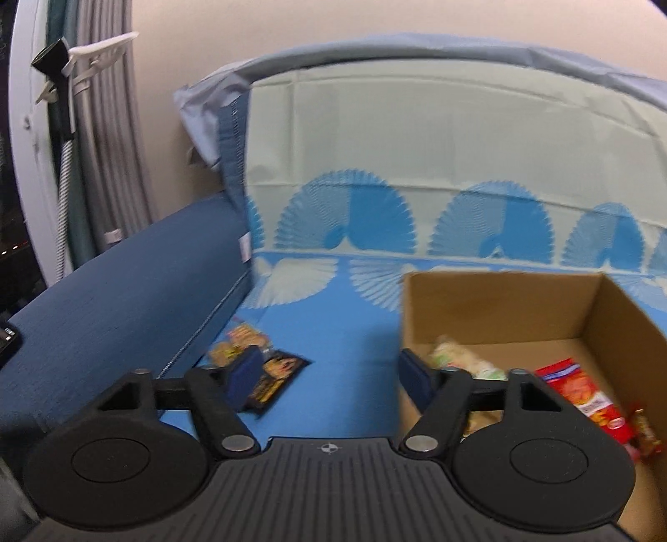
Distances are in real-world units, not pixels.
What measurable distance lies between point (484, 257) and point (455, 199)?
13.1 cm

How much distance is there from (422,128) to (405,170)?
0.299ft

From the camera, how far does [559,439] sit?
0.048 meters

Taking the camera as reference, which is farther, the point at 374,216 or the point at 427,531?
the point at 374,216

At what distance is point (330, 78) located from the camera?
527 mm

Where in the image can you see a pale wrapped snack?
(459, 361)

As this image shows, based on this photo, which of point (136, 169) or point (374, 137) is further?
point (136, 169)

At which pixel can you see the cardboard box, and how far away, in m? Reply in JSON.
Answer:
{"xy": [496, 309], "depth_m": 0.342}

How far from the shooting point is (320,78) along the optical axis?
53.1 centimetres

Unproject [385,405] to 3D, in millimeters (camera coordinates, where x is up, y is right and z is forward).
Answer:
(-146, 64, 339)

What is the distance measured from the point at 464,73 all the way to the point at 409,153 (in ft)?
0.704

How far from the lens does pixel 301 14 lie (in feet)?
1.892

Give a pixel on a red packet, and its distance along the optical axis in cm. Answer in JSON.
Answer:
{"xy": [584, 396], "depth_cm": 24.0}

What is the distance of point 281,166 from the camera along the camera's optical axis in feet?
1.920

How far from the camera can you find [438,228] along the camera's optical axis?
0.568m

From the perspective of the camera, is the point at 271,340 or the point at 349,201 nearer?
the point at 271,340

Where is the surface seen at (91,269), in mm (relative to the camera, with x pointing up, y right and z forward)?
(15, -328, 335)

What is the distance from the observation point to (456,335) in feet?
1.215

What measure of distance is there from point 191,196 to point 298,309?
59.6cm

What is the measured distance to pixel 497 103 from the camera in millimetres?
473
